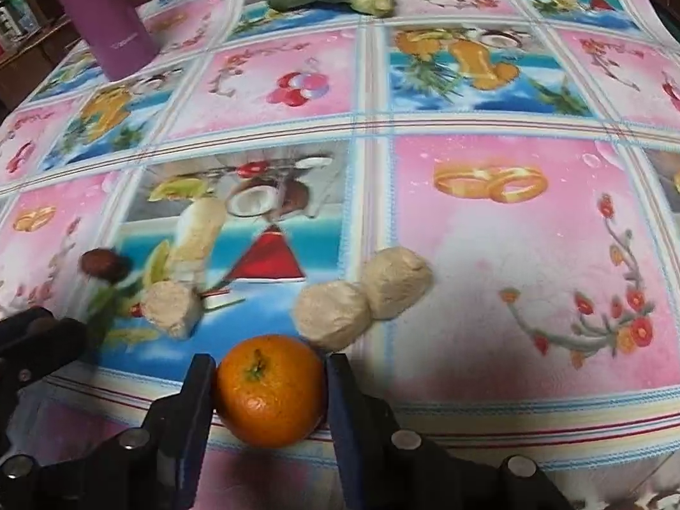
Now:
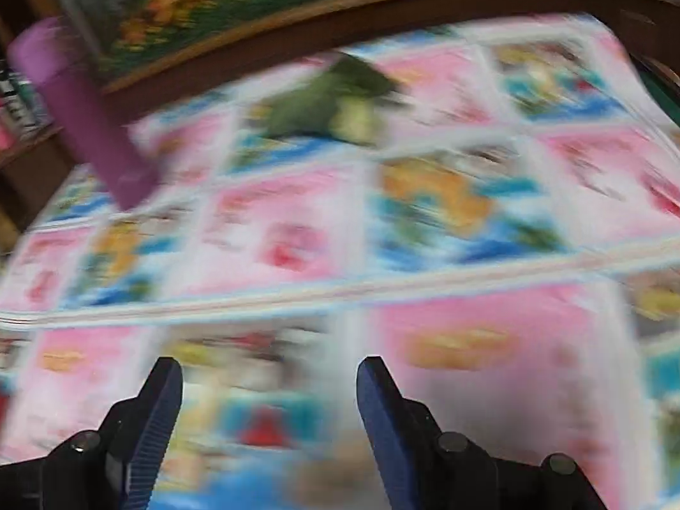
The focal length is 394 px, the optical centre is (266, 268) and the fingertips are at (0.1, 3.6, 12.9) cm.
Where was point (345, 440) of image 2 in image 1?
[365, 264]
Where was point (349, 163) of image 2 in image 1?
[360, 27]
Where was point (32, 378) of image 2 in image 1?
[2, 243]
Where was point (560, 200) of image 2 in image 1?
[583, 78]
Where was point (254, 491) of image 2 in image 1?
[255, 331]
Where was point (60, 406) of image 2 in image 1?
[30, 265]
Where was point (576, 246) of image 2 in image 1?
[602, 116]
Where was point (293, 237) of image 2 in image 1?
[300, 82]
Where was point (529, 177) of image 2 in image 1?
[550, 55]
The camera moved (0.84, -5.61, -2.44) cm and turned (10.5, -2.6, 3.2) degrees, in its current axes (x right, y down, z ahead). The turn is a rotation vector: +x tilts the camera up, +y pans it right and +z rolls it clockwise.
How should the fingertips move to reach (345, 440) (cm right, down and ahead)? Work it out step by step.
Same point in image 1: (365, 264)
Lens distortion: too large to triangulate
Depth by eye ≈ 16.7 cm
Right of the camera ≈ 3.6 cm
Down from the camera ≈ 7.9 cm
From the fingertips = (right, down, depth) - fingertips = (3.6, 7.9, 16.7) - (0.1, 3.6, 12.9) = (3.5, 4.3, 3.8) cm
Is that point where the fingertips would close? no
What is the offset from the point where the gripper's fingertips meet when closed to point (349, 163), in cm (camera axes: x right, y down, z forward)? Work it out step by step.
Same point in image 1: (360, 27)
Lens distortion: too large to triangulate
Depth by eye ≈ 31.4 cm
Right of the camera ≈ 6.8 cm
Down from the camera ≈ -8.7 cm
From the fingertips = (right, down, depth) - fingertips = (6.8, -8.7, 31.4) - (0.1, 3.6, 12.9) = (6.7, -12.3, 18.5) cm
Is that point where the fingertips would close? no
